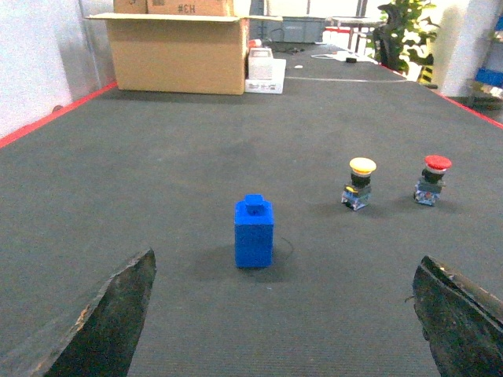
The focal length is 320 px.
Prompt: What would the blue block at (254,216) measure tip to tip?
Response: 93 mm.

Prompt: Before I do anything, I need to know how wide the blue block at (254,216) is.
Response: 44 mm.

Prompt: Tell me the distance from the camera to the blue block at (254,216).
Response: 371 mm.

